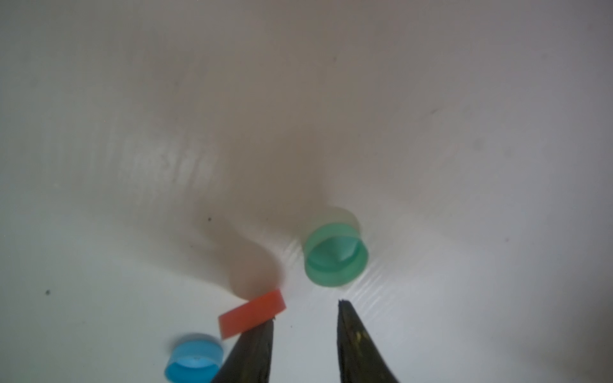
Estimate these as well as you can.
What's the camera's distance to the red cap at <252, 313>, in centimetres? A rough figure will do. Approximately 8 cm
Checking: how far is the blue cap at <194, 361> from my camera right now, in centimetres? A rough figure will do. Approximately 11 cm
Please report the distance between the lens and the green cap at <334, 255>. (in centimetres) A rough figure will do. Approximately 9 cm
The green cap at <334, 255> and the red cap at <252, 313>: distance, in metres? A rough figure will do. Approximately 0.04 m
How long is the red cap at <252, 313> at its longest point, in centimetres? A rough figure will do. Approximately 3 cm
